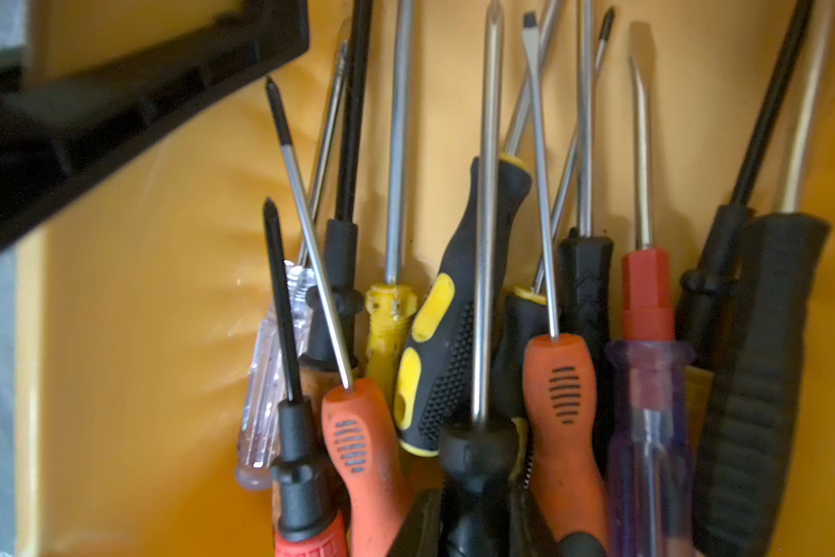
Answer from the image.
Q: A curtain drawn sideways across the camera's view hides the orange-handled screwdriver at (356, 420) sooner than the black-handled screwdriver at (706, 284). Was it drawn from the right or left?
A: left
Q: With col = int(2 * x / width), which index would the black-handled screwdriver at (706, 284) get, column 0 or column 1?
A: column 1
